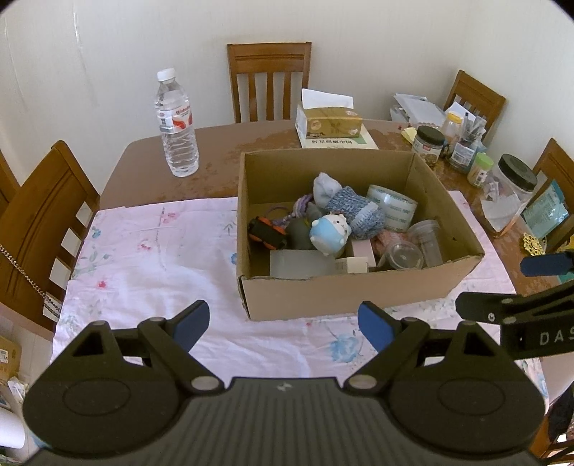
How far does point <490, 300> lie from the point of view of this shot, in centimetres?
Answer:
The camera is separated from point <490, 300> by 11.6 cm.
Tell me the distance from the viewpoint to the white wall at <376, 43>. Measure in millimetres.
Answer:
The camera sees the white wall at <376, 43> at a depth of 1006 mm.
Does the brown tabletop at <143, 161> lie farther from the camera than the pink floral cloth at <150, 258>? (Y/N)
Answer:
Y.
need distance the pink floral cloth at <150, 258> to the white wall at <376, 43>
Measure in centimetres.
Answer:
The distance from the pink floral cloth at <150, 258> to the white wall at <376, 43> is 137.2 cm.
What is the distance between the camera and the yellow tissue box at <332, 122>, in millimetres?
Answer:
Looking through the camera, the yellow tissue box at <332, 122> is about 538 mm away.
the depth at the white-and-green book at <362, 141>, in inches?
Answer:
The distance from the camera to the white-and-green book at <362, 141> is 22.3 in.
